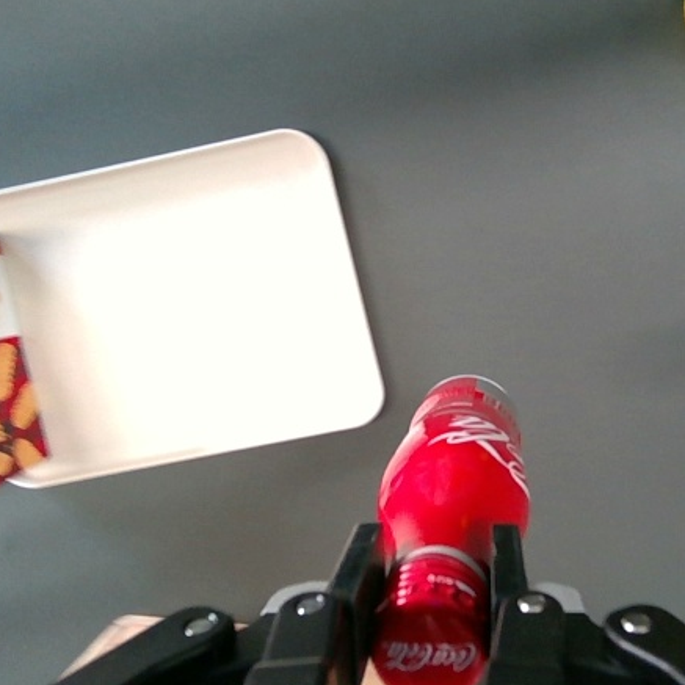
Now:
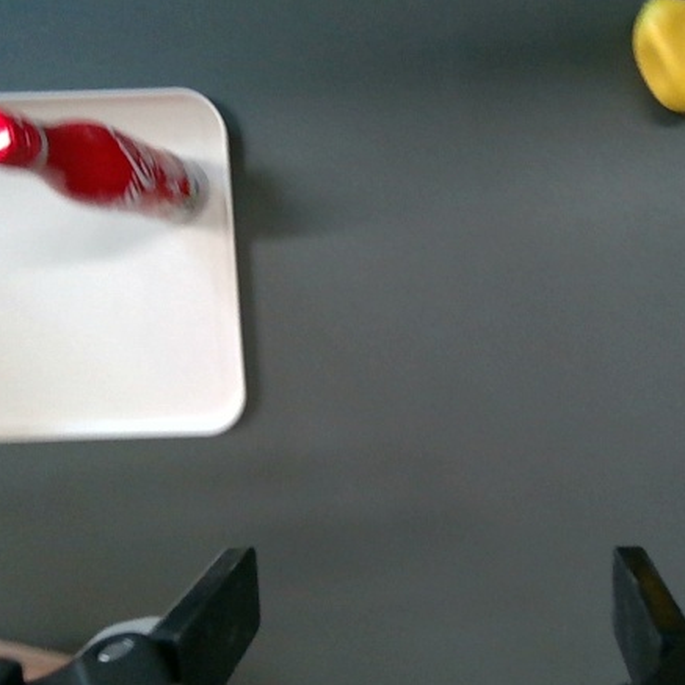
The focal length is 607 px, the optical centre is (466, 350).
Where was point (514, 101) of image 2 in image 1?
[581, 84]
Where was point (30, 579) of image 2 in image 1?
[226, 564]
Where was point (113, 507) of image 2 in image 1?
[283, 497]
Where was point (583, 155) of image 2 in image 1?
[651, 125]
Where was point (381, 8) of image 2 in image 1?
[447, 17]
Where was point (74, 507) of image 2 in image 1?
[251, 501]
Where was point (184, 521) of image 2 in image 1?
[344, 499]
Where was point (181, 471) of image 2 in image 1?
[335, 458]
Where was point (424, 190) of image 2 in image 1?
[510, 181]
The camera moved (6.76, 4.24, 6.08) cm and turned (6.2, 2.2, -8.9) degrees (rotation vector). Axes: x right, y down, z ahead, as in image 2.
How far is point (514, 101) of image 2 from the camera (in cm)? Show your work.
In image 1: (581, 84)
Lens distortion: small
Without the rotation = (581, 84) rotated by (-6.2, -2.2, 8.9) degrees = (586, 178)
Parallax in y = 178 - 101 = 77 px
Pixels from centre = 178 - 350 = -172 px
Depth = (focal length · move down - pixels from centre · move ahead) / parallax = (607 · 4.24 - (-172) · 6.08) / 77 = (2573.68 - (-1045.76)) / 77 = 3619.44 / 77 = 47.0 cm
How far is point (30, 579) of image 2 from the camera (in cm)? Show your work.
In image 1: (226, 564)
Lens distortion: small
Without the rotation = (226, 564) rotated by (-6.2, -2.2, 8.9) degrees = (150, 600)
Parallax in x = 150 - 30 = 120 px
Pixels from centre = 150 - 466 = -316 px
Depth = (focal length · move right - pixels from centre · move ahead) / parallax = (607 · 6.76 - (-316) · 6.08) / 120 = (4103.32 - (-1921.28)) / 120 = 6024.6 / 120 = 50.2 cm
